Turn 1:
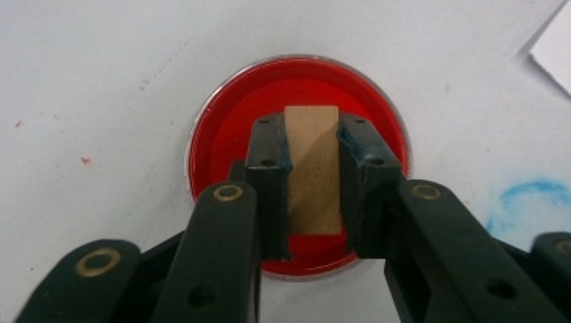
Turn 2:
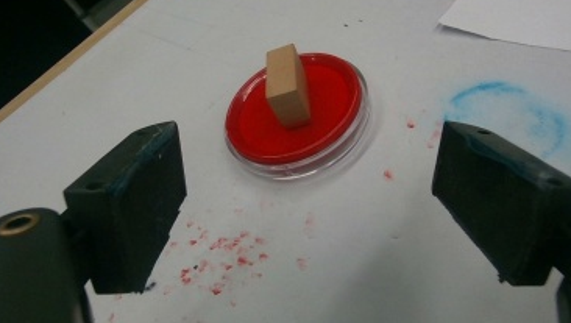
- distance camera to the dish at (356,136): 17 cm
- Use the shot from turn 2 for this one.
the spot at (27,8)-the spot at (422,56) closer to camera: the spot at (422,56)
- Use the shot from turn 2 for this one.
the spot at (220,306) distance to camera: 15 cm
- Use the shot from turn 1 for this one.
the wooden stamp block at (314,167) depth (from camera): 9 cm
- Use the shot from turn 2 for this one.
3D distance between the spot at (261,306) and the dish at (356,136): 9 cm
